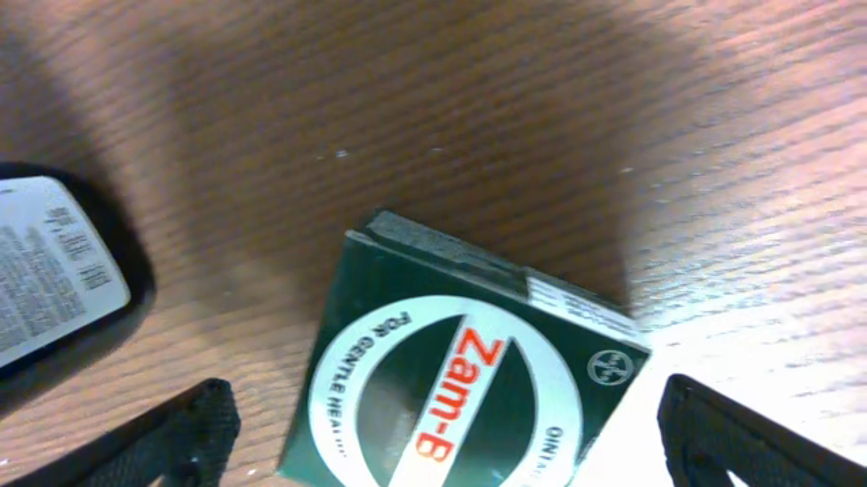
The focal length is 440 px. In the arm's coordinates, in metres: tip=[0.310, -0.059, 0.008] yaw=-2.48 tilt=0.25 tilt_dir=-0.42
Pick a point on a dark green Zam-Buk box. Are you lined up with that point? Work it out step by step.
Dark green Zam-Buk box: at (477, 360)
Where the gripper would land: (432, 399)
Error right in the image: about 0.009 m
Error up in the image: about 0.013 m
Image right, in the arm's axes = (cos(yaw), sin(yaw)) = (cos(-2.48), sin(-2.48)) = (-0.789, -0.614)
Image up, in the arm's axes = (-sin(yaw), cos(yaw)) = (0.614, -0.789)
Move = error right * image right + error up * image up = 0.009 * (-0.789, -0.614) + 0.013 * (0.614, -0.789) = (0.001, -0.016) m
Goal = tip + move = (0.310, -0.059) + (0.001, -0.016) = (0.311, -0.075) m
Length of the move = sqrt(0.001^2 + (-0.016)^2) = 0.016 m
Lined up (within 0.02 m)? 0.016 < 0.02, so yes
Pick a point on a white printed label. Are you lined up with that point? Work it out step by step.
White printed label: at (64, 288)
Where the gripper would land: (432, 399)
Error right in the image: about -0.079 m
Error up in the image: about 0.022 m
Image right, in the arm's axes = (cos(yaw), sin(yaw)) = (cos(-2.48), sin(-2.48)) = (-0.789, -0.614)
Image up, in the arm's axes = (-sin(yaw), cos(yaw)) = (0.614, -0.789)
Move = error right * image right + error up * image up = -0.079 * (-0.789, -0.614) + 0.022 * (0.614, -0.789) = (0.076, 0.031) m
Goal = tip + move = (0.310, -0.059) + (0.076, 0.031) = (0.386, -0.028) m
Length of the move = sqrt(0.076^2 + 0.031^2) = 0.082 m
Lined up (within 0.02 m)? 0.082 >= 0.02, so no
